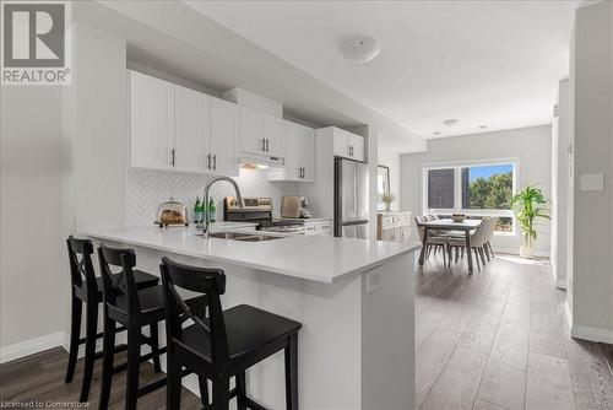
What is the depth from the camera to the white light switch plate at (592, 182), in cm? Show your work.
Edges: (580, 182), (603, 182)
True span across the view ~ 18.7 cm
Span in pixels = 603 - 580 = 23 px
Focal length ~ 310 px
Depth = focal length * true span / span in pixels = 310 * 18.7 / 23 = 252.0 cm
